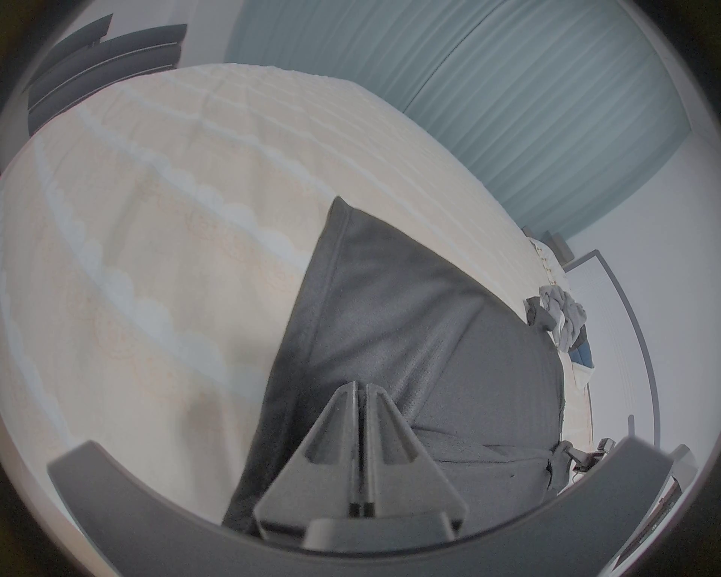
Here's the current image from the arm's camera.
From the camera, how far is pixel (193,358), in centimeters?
It's 6.8 centimeters away.
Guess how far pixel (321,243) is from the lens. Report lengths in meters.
Maybe 0.130 meters.
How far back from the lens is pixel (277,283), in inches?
The camera is 4.1 inches from pixel (277,283).
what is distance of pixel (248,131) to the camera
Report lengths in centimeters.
The depth is 14.7 centimeters.
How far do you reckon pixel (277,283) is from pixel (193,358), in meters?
It comes to 0.057 meters.
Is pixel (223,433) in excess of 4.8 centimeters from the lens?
Yes
